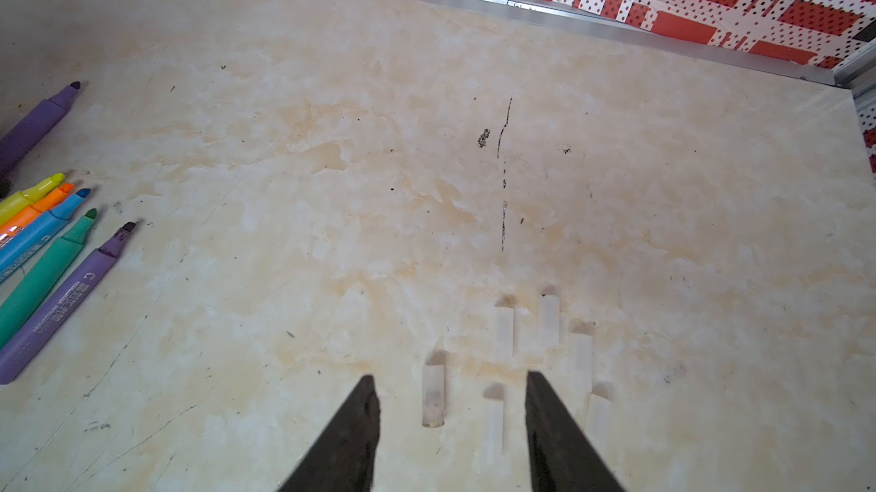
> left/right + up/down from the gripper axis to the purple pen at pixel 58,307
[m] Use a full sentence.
The alignment correction needed for the purple pen at pixel 58,307 in the gripper's frame is 0.290 m left and 0.081 m down.
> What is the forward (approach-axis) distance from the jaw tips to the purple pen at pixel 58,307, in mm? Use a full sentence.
Counting only the direction the gripper points, the purple pen at pixel 58,307 is ahead of the jaw tips by 122 mm.
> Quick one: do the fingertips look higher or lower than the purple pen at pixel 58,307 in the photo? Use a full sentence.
In the photo, the fingertips appear lower than the purple pen at pixel 58,307.
